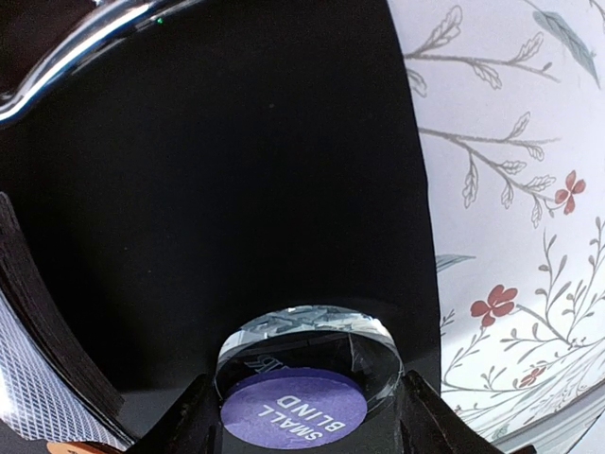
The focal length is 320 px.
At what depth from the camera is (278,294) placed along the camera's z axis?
8.3 centimetres

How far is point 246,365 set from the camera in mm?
82

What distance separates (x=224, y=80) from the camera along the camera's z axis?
0.195ft

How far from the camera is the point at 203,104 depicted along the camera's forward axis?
6.1cm

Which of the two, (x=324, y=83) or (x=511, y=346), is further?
(x=511, y=346)

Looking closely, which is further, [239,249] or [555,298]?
[555,298]

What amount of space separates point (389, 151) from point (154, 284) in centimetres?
6.7

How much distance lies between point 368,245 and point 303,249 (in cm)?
1.6

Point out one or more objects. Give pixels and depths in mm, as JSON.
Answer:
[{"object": "round blue button", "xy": [294, 383], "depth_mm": 80}]

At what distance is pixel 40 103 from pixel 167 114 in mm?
34

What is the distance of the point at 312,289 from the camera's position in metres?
0.083

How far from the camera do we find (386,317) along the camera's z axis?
9.0cm

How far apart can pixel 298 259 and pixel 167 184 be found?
0.117 ft

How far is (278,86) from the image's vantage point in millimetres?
61

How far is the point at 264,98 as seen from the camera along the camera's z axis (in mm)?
62

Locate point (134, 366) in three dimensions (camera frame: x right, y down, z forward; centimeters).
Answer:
(-5.7, 4.8, 9.1)

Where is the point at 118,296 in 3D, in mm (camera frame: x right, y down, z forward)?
(-52, 20, 79)

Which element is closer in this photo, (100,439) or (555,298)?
(100,439)
